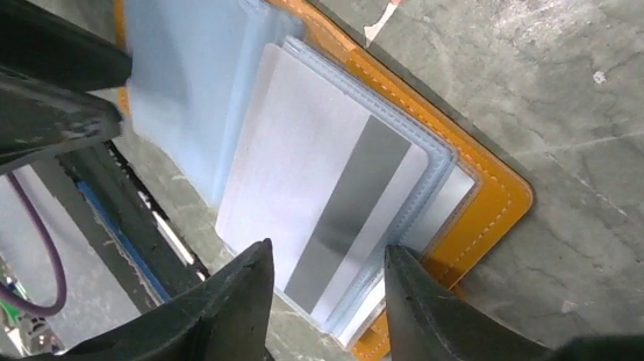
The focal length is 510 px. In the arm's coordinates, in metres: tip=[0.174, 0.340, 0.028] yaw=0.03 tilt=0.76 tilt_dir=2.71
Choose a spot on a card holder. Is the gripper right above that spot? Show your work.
Card holder: at (202, 23)
Going straight down, the gripper lands at: (347, 238)
Gap right in the image ≈ -0.058 m
Gap up in the image ≈ 0.056 m
Image right, in the arm's axes = (cos(yaw), sin(yaw)) = (cos(0.03), sin(0.03)) = (1.000, 0.030)
Image up, in the arm's axes = (-sin(yaw), cos(yaw)) = (-0.030, 1.000)
Move = gap right × image right + gap up × image up = -0.058 × (1.000, 0.030) + 0.056 × (-0.030, 1.000) = (-0.060, 0.054) m
New position = tip + move = (0.174, 0.340) + (-0.060, 0.054) = (0.114, 0.394) m
Distance to move = √((-0.060)² + 0.054²) = 0.081 m
Lined up (within 0.02 m)? 0.081 ≥ 0.02, so no
